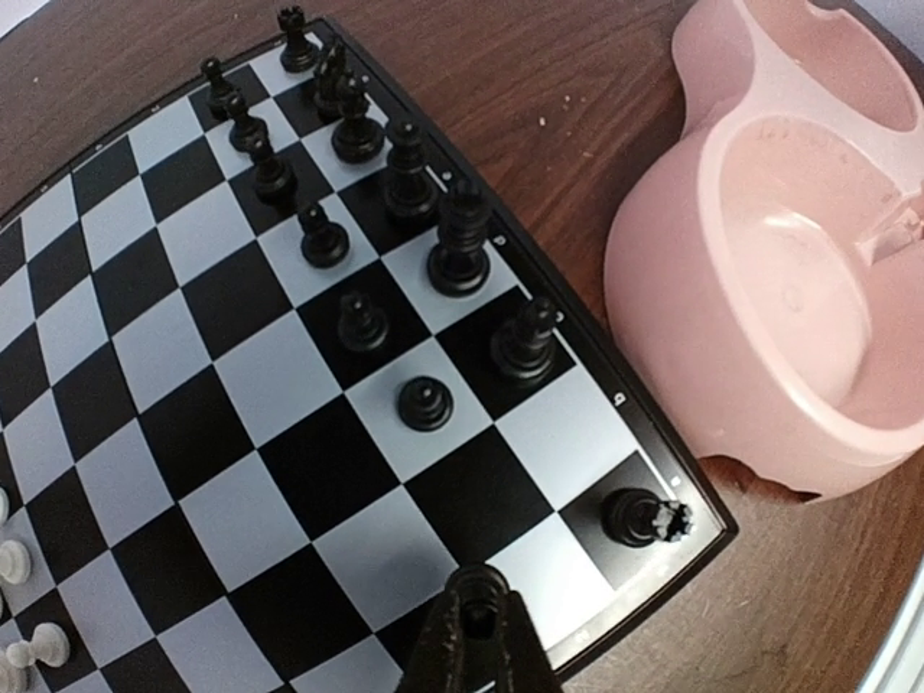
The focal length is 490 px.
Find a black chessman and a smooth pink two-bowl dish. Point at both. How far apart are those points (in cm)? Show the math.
Black chessman: pixel (456, 263), depth ≈ 13.6 cm
Smooth pink two-bowl dish: pixel (765, 253), depth ≈ 17.3 cm
Difference across the image ≈ 12.6 cm
Depth difference = 17.3 - 13.6 = 3.7 cm
Total distance = √(difference across the image² + depth difference²) = √(12.6² + 3.7²) = 13.1 cm
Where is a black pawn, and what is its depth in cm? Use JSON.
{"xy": [325, 244], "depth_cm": 14.1}
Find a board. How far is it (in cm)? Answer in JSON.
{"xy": [236, 520], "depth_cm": 12.5}
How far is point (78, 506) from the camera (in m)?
0.119
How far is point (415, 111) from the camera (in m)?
0.169
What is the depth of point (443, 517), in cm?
13.0
